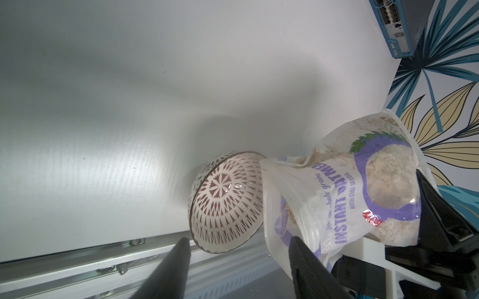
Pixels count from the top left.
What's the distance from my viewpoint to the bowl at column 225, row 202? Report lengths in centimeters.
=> 22.8
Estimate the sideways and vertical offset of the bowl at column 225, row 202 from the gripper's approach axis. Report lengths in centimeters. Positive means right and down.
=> (-1.8, 7.6)
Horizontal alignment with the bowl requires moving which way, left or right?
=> left
